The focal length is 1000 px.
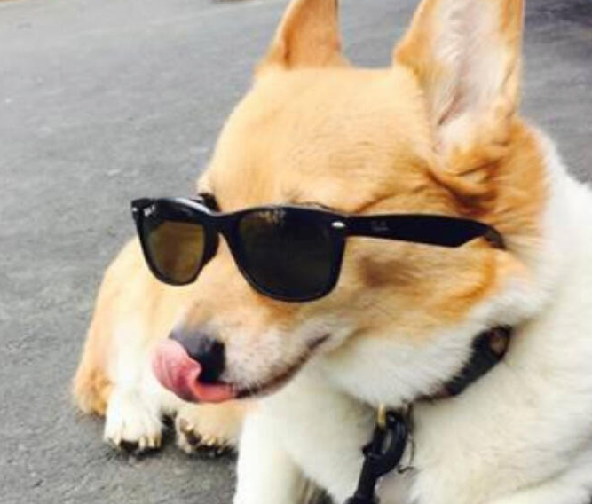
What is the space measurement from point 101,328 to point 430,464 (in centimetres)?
116

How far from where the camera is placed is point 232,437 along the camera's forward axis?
2.26m

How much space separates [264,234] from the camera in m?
1.62

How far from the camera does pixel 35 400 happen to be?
2.77 metres

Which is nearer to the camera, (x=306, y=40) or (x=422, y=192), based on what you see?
(x=422, y=192)

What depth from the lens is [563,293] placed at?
1.75 m

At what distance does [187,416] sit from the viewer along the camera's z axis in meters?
2.32

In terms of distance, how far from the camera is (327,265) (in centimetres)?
160

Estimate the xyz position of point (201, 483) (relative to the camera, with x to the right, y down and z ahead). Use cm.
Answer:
(-21, 51, 221)

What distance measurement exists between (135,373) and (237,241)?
0.92 meters

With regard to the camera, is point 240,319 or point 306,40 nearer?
point 240,319

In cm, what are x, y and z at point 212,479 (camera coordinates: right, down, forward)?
(-19, 51, 221)

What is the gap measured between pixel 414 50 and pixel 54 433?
4.64 ft

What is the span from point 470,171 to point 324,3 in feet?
2.05

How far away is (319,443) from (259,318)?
308 millimetres

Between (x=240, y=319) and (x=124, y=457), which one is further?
(x=124, y=457)

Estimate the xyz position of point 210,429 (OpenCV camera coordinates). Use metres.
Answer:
(-0.19, 0.40, 2.27)

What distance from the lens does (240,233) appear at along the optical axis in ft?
5.39

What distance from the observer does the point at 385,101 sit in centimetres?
174

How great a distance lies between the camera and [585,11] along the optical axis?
23.4ft

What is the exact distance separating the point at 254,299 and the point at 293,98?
1.21 feet
